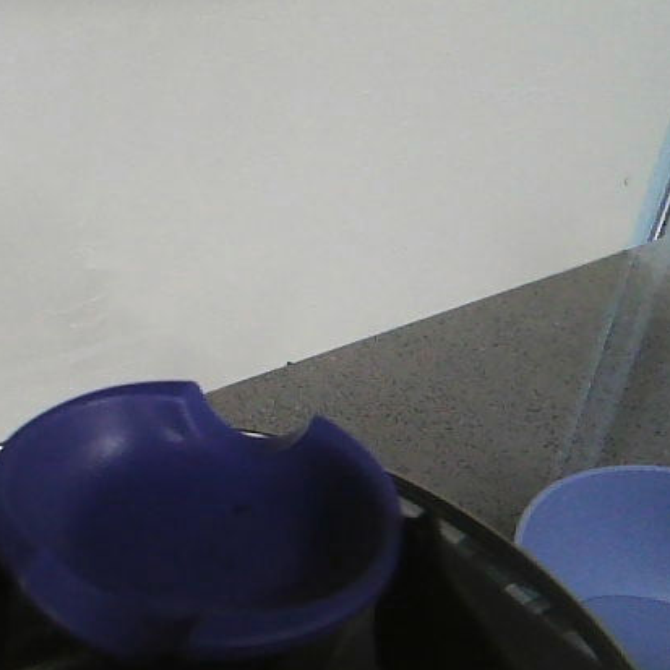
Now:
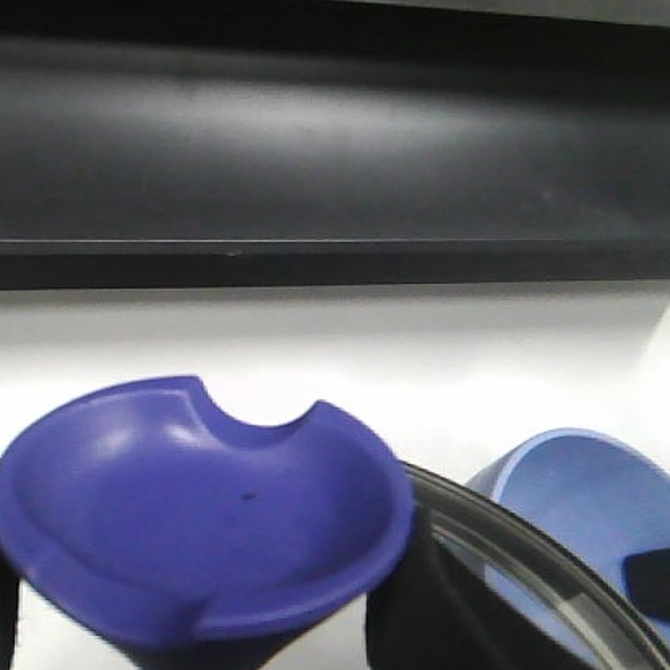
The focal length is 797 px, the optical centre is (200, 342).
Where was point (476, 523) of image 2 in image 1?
moved
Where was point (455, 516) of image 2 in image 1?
moved
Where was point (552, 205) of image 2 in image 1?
out of view
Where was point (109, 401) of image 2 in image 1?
moved
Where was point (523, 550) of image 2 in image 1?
moved
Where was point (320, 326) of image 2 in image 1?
out of view
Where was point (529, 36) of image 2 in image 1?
out of view
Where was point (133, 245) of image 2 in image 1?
out of view
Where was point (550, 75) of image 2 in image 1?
out of view
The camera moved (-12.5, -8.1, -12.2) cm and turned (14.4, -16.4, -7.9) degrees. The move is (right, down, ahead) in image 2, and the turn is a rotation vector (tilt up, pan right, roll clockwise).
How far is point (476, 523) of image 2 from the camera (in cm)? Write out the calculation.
Match in image 1: it moved, so can't triangulate
Depth ≈ 17.6 cm
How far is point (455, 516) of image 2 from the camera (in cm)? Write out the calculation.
Match in image 1: it moved, so can't triangulate
Depth ≈ 17.9 cm
